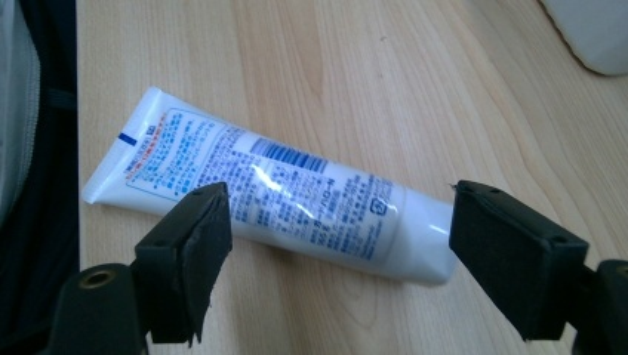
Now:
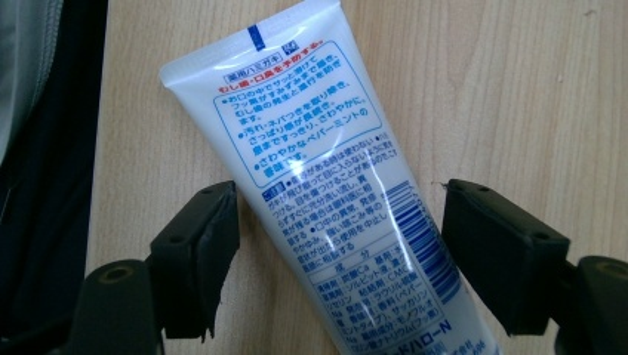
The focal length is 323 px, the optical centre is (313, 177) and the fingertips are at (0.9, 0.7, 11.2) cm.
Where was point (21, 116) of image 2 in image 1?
[5, 211]
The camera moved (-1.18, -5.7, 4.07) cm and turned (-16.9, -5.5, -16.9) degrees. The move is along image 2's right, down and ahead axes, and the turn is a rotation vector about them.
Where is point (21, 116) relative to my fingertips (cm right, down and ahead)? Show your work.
Match in image 1: (5, 211)
Lens distortion: small
Corrected for the turn = (5, 211) rotated by (16.9, 5.5, 16.9) degrees = (62, 32)
Disparity in y = 32 - 116 = -84 px
Pixels from centre = 32 - 177 = -145 px
Depth = (focal length * move down - pixels from centre * move ahead) / disparity = (323 * (-5.7) - (-145) * 4.07) / (-84) = (-1841.1 - (-590.15)) / (-84) = -1250.95 / (-84) = 14.9 cm
Right of the camera ~ -13.6 cm
Down from the camera ~ -2.9 cm
From the fingertips = (right, down, depth) - fingertips = (-13.6, -2.9, 14.9) - (0.9, 0.7, 11.2) = (-14.5, -3.6, 3.7) cm
If I closed now, would that point be between the fingertips? no
